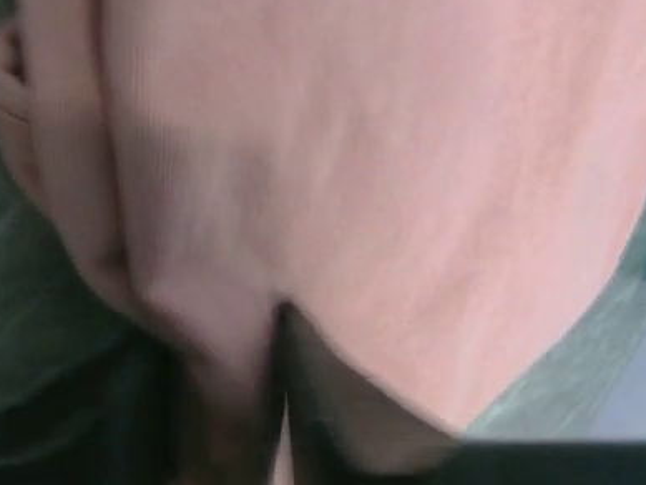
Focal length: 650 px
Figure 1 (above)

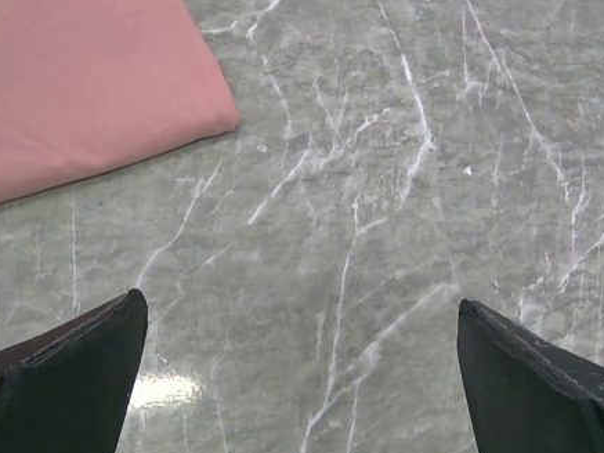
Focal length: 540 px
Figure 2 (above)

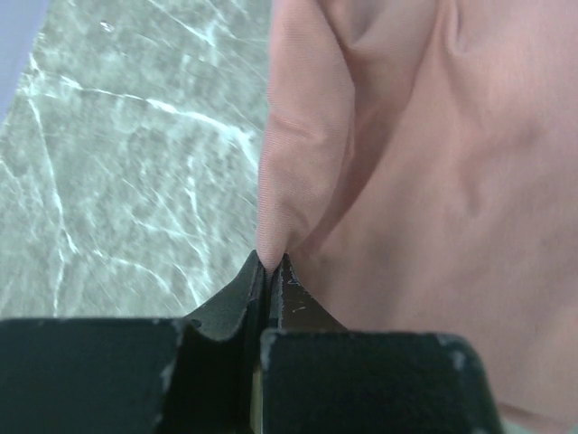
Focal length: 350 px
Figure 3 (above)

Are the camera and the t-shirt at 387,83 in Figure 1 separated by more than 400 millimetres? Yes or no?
No
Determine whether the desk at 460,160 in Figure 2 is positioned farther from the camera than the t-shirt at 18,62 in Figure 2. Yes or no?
Yes
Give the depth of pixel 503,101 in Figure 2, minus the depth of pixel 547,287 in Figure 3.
354 millimetres
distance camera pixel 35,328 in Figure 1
121 millimetres
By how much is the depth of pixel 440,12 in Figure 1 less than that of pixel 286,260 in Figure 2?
240 millimetres
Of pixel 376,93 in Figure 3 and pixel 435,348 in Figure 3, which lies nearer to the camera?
Pixel 435,348 in Figure 3
